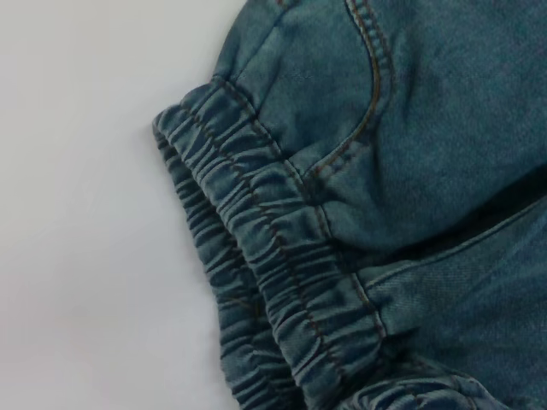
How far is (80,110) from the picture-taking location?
29.1 centimetres

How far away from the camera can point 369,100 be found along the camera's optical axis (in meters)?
0.27

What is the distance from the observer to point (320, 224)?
9.82 inches

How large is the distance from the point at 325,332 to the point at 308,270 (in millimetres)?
30

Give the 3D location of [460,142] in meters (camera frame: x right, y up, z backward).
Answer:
(0.094, 0.032, -0.257)

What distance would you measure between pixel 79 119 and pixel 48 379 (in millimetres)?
139

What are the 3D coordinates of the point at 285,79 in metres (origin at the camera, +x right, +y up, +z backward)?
(0.009, 0.067, -0.271)

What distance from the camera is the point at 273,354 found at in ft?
0.81

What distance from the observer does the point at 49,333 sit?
0.27m

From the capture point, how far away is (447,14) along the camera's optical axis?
27.3 cm

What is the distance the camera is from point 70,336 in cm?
26.9

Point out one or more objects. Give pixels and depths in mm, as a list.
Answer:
- gathered waistband (273, 257): 247 mm

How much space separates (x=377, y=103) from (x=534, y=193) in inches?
3.41

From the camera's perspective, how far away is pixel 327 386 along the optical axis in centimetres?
23.5

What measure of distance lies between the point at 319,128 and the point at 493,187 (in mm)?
88
